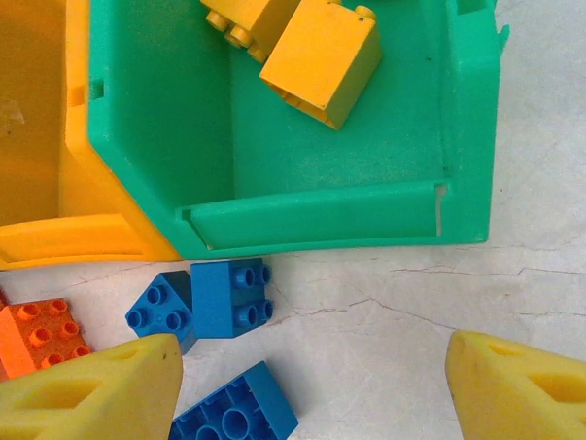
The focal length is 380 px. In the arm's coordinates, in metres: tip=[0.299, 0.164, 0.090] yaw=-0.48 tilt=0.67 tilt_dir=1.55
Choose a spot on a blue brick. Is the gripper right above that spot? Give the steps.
Blue brick: at (249, 409)
Where the gripper would land: (371, 311)
Gap right in the picture ≈ -0.049 m
Gap up in the picture ≈ -0.040 m
Picture right, in the arm's axes = (cos(yaw), sin(yaw)) = (cos(-0.48), sin(-0.48)) = (0.887, -0.462)
Picture up, in the arm's axes = (-sin(yaw), cos(yaw)) = (0.462, 0.887)
Move = gap right * picture right + gap up * picture up = -0.049 * (0.887, -0.462) + (-0.040) * (0.462, 0.887) = (-0.062, -0.013) m
Goal = tip + move = (0.299, 0.164) + (-0.062, -0.013) = (0.237, 0.151) m
Length of the move = sqrt((-0.062)^2 + (-0.013)^2) = 0.063 m
Lined up (within 0.02 m)? 0.063 >= 0.02, so no
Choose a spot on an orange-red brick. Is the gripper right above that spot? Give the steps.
Orange-red brick: at (40, 333)
Where the gripper would land: (371, 311)
Gap right in the picture ≈ -0.174 m
Gap up in the picture ≈ -0.016 m
Picture right, in the arm's axes = (cos(yaw), sin(yaw)) = (cos(-0.48), sin(-0.48)) = (0.887, -0.462)
Picture up, in the arm's axes = (-sin(yaw), cos(yaw)) = (0.462, 0.887)
Move = gap right * picture right + gap up * picture up = -0.174 * (0.887, -0.462) + (-0.016) * (0.462, 0.887) = (-0.162, 0.066) m
Goal = tip + move = (0.299, 0.164) + (-0.162, 0.066) = (0.137, 0.230) m
Length of the move = sqrt((-0.162)^2 + 0.066^2) = 0.175 m
Lined up (within 0.02 m)? 0.175 >= 0.02, so no
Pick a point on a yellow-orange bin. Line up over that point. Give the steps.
Yellow-orange bin: at (52, 231)
Where the gripper would land: (371, 311)
Gap right in the picture ≈ -0.135 m
Gap up in the picture ≈ 0.036 m
Picture right, in the arm's axes = (cos(yaw), sin(yaw)) = (cos(-0.48), sin(-0.48)) = (0.887, -0.462)
Picture up, in the arm's axes = (-sin(yaw), cos(yaw)) = (0.462, 0.887)
Move = gap right * picture right + gap up * picture up = -0.135 * (0.887, -0.462) + 0.036 * (0.462, 0.887) = (-0.103, 0.094) m
Goal = tip + move = (0.299, 0.164) + (-0.103, 0.094) = (0.196, 0.258) m
Length of the move = sqrt((-0.103)^2 + 0.094^2) = 0.139 m
Already lined up (within 0.02 m)? 0.139 >= 0.02, so no
